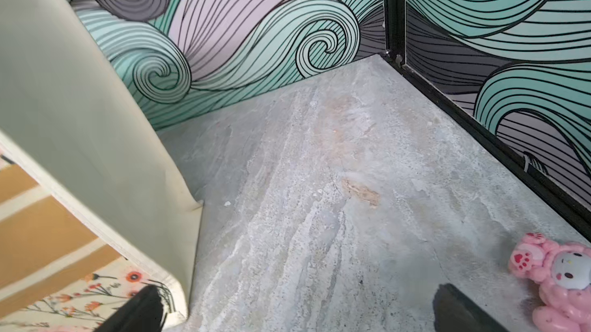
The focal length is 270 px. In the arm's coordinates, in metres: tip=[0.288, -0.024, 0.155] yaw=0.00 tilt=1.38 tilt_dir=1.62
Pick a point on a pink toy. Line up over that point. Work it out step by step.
Pink toy: pixel (587, 296)
Going straight down, the gripper lands: below the picture
Offset right in the picture ≈ 0.164 m
Offset up in the picture ≈ 0.039 m
Picture right, in the arm's axes = (cos(yaw), sin(yaw)) = (cos(0.00), sin(0.00)) = (1.000, 0.000)
Picture up, in the arm's axes = (-sin(yaw), cos(yaw)) = (0.000, 1.000)
Move = offset right * picture right + offset up * picture up = 0.164 * (1.000, 0.000) + 0.039 * (0.000, 1.000) = (0.164, 0.039) m
Target = tip + move = (0.288, -0.024) + (0.164, 0.039) = (0.452, 0.015) m
Distance to move = sqrt(0.164^2 + 0.039^2) = 0.169 m
Lined up to begin with (within 0.02 m)? 0.169 >= 0.02, so no
